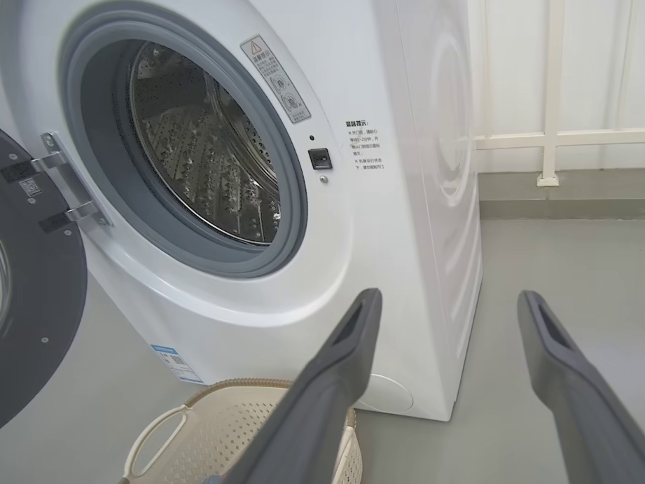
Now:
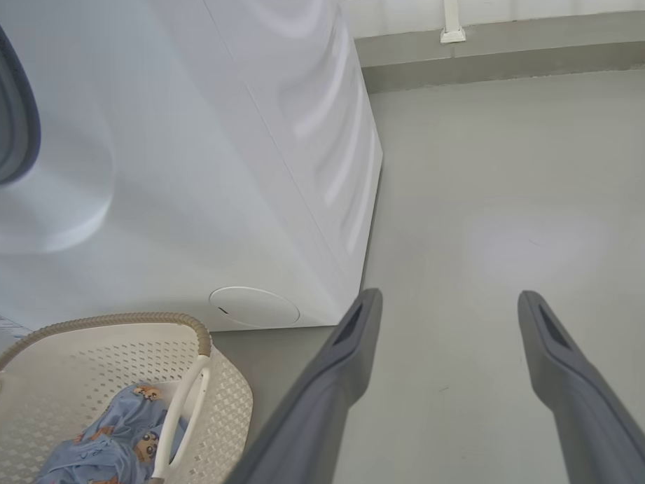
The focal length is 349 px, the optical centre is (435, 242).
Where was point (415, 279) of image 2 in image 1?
[507, 392]
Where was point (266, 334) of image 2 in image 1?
[377, 417]
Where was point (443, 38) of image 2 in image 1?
[539, 182]
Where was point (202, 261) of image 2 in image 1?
hidden
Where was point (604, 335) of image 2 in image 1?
out of view
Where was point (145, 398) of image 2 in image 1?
hidden
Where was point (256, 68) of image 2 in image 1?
[437, 228]
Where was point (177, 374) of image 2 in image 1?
hidden
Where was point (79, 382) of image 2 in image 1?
[232, 428]
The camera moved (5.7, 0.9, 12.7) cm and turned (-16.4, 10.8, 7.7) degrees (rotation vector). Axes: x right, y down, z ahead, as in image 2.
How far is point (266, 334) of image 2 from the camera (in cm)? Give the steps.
In image 1: (377, 417)
Lens distortion: small
Corrected for the turn = (377, 417) rotated by (16.4, -10.8, -7.7) degrees = (332, 320)
Shift in x = 332 - 266 = 66 px
Pixels from centre = 332 - 435 = -103 px
Depth = (focal length * move right - pixels from centre * move ahead) / shift = (349 * 5.7 - (-103) * 12.7) / 66 = (1989.3 - (-1308.1)) / 66 = 3297.4 / 66 = 50.0 cm
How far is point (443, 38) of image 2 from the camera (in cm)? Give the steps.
In image 1: (539, 182)
Lens distortion: small
Corrected for the turn = (539, 182) rotated by (16.4, -10.8, -7.7) degrees = (461, 65)
Shift in y = 65 - 38 = 27 px
Pixels from centre = 65 - 242 = -177 px
Depth = (focal length * move down - pixels from centre * move ahead) / shift = (349 * 0.9 - (-177) * 12.7) / 27 = (314.1 - (-2247.9)) / 27 = 2562 / 27 = 94.9 cm
